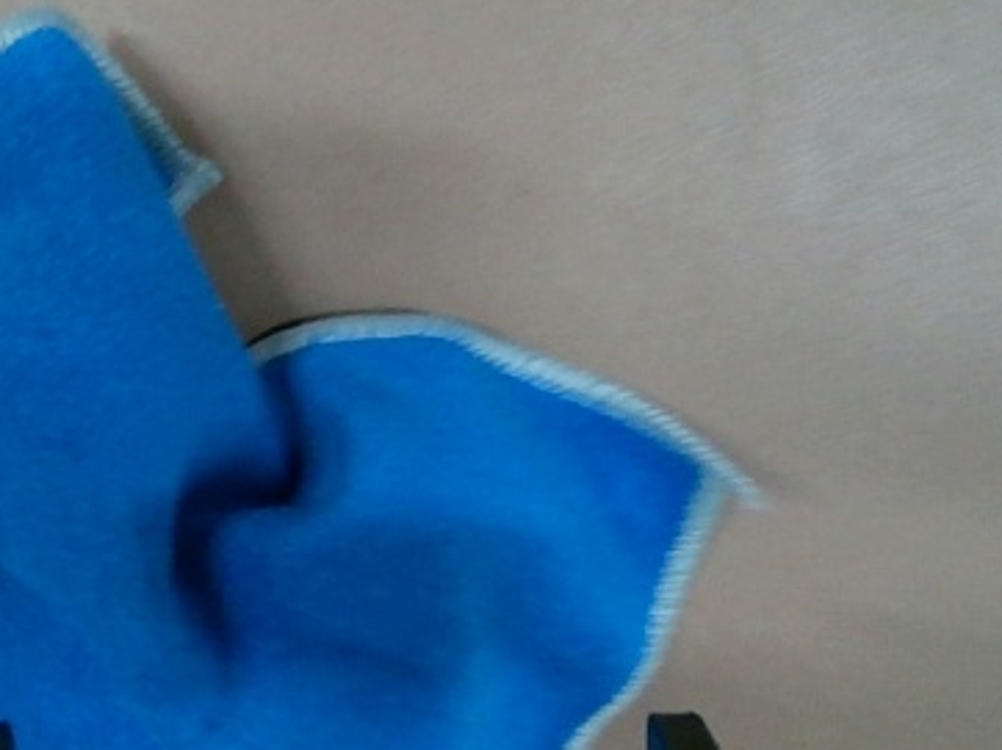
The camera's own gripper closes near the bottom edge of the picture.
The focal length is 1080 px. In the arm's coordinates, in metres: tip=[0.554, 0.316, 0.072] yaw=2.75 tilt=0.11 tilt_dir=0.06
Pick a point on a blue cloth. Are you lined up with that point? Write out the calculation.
Blue cloth: at (305, 601)
Spot straight below the gripper: (371, 616)
Gap right in the picture ≈ -0.012 m
Gap up in the picture ≈ 0.004 m
Picture right, in the arm's axes = (cos(yaw), sin(yaw)) = (cos(2.75), sin(2.75)) = (-0.924, 0.382)
Picture up, in the arm's axes = (-sin(yaw), cos(yaw)) = (-0.382, -0.924)
Move = gap right × picture right + gap up × picture up = -0.012 × (-0.924, 0.382) + 0.004 × (-0.382, -0.924) = (0.010, -0.008) m
Goal = tip + move = (0.554, 0.316) + (0.010, -0.008) = (0.564, 0.308) m
Distance to move = √(0.010² + (-0.008)²) = 0.013 m
Lined up (within 0.02 m)? 0.013 < 0.02, so yes
